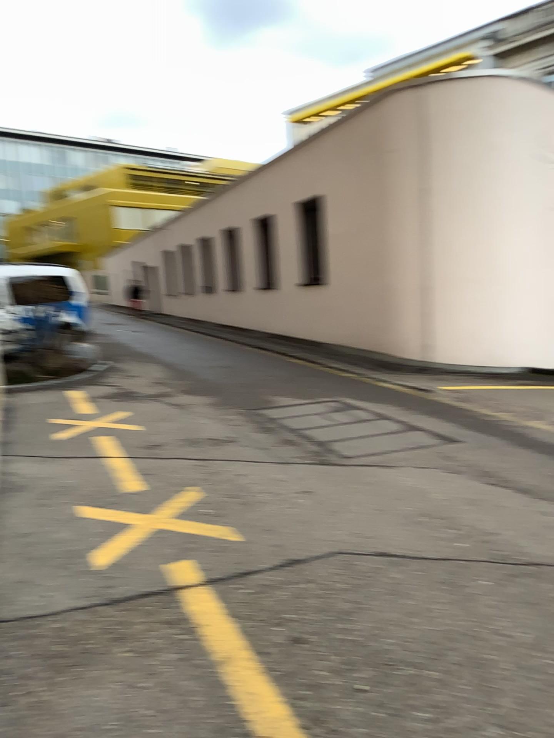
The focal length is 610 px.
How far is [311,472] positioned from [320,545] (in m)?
1.25

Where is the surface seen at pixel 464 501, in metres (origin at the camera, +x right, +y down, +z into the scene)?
(1.24, 0.92, 4.01)

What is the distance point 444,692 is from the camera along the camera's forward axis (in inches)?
86.3

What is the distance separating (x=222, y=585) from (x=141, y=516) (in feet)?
3.47

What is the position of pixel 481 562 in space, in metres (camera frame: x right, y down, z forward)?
(1.07, 1.05, 3.17)

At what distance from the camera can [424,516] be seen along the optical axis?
3789mm

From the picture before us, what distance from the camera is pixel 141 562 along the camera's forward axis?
3248mm

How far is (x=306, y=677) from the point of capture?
2293mm

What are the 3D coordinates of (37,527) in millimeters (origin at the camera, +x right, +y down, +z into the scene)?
(-1449, 1015, 3715)

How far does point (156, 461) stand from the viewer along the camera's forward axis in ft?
16.4

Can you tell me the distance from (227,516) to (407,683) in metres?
1.82

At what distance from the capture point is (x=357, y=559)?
324 centimetres

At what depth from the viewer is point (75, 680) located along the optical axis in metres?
2.28

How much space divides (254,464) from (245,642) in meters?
2.42

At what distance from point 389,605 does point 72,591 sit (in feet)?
4.97

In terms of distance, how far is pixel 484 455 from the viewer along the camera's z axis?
4.94 metres

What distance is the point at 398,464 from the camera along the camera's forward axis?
4.81 metres
